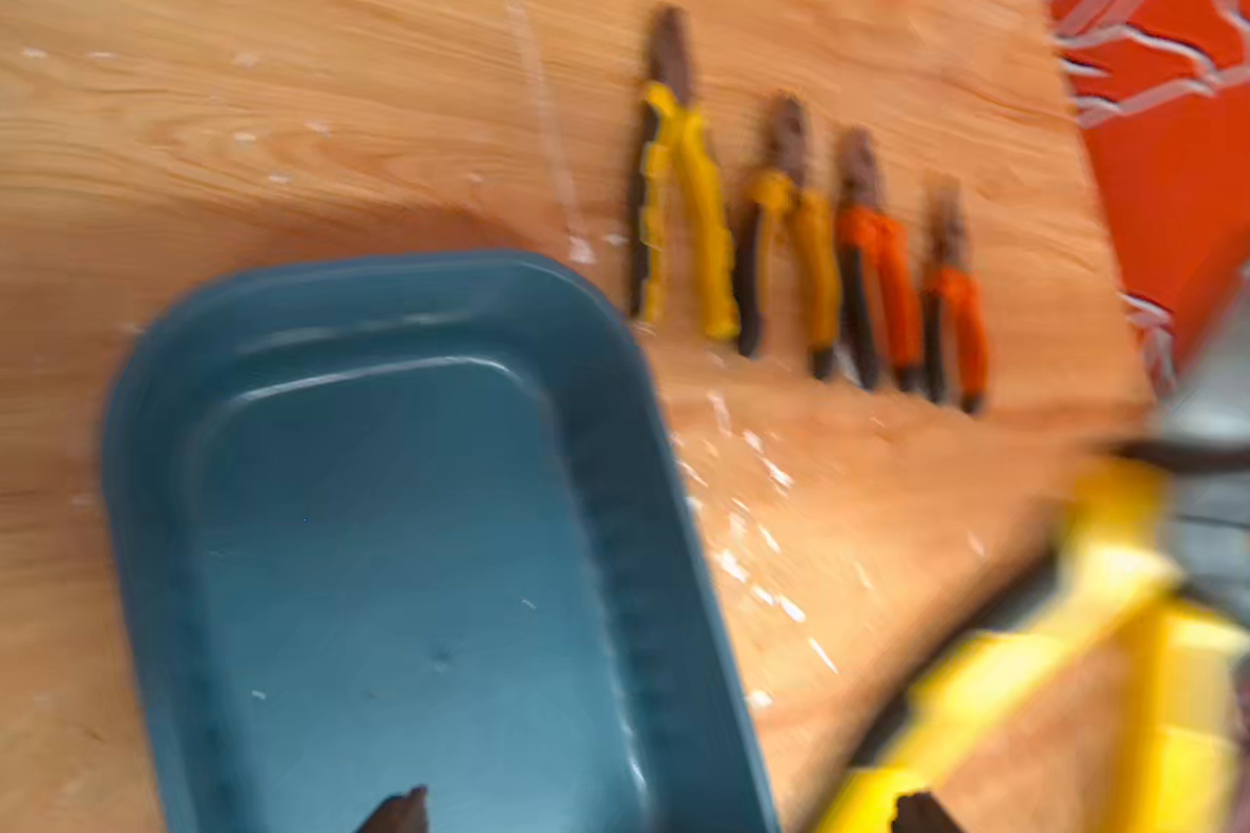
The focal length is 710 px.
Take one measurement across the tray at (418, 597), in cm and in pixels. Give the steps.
Physical span ≈ 16.6 cm
Opposite edges: (149, 732), (718, 617)
Span in the image = sqrt((718 - 149)^2 + (732 - 617)^2) = 581 px
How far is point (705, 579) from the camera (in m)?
0.249
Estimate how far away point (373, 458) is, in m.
0.259
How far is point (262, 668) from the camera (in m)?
0.227
